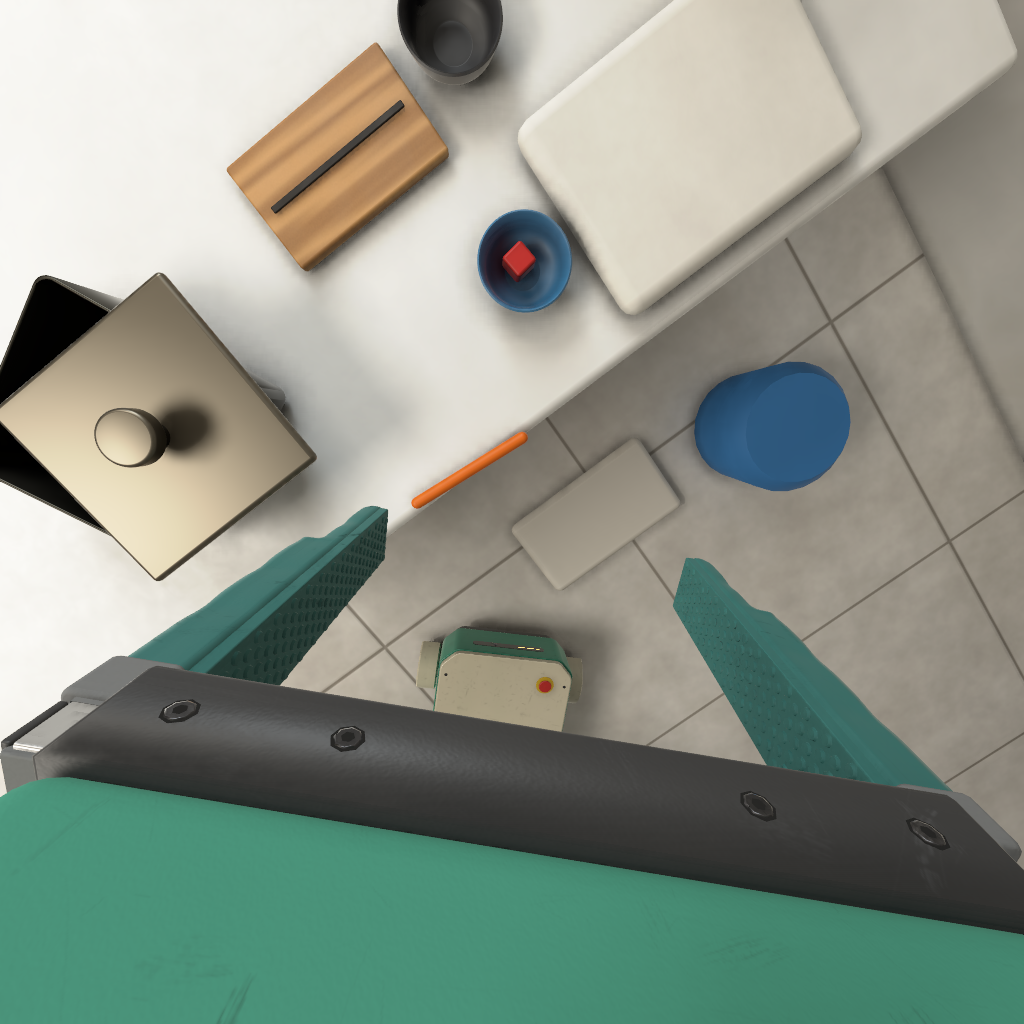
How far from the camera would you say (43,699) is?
0.665 metres

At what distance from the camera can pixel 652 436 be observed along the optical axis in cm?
136.5

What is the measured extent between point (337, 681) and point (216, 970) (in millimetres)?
1585

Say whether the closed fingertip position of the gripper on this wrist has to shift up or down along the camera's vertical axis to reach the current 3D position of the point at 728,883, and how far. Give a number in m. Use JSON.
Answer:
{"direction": "down", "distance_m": 0.025}

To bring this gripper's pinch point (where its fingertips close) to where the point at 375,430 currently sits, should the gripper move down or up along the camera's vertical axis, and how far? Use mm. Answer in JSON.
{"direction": "up", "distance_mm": 127}

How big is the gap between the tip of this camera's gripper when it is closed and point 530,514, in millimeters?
1154

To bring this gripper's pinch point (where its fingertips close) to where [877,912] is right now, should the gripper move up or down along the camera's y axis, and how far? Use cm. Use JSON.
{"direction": "down", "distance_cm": 2.6}

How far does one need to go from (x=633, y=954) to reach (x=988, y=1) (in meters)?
0.995

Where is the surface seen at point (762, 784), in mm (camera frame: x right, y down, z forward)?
(37, 41, 71)

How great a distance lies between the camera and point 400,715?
0.073 m

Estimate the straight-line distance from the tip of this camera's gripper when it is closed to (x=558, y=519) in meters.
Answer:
1.156

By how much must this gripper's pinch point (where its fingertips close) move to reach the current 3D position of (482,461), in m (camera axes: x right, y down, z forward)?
(-0.048, -0.086, 0.411)

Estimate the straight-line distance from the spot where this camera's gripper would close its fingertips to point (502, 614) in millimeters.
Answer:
1275

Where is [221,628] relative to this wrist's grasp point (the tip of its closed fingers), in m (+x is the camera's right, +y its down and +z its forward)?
(-0.072, 0.005, -0.104)

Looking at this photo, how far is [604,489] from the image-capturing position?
1.347m

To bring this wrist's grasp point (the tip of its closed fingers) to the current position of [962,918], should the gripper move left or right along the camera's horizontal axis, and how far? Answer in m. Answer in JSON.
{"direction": "right", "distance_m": 0.045}

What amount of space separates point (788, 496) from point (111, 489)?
5.113ft

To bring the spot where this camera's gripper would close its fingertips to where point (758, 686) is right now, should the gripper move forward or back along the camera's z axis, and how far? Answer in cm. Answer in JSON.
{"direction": "back", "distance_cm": 7.4}

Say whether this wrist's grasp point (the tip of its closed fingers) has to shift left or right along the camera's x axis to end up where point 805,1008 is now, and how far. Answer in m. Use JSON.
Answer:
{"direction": "right", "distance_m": 0.018}

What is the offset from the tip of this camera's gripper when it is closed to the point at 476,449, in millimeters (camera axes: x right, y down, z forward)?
(-56, -103, 423)
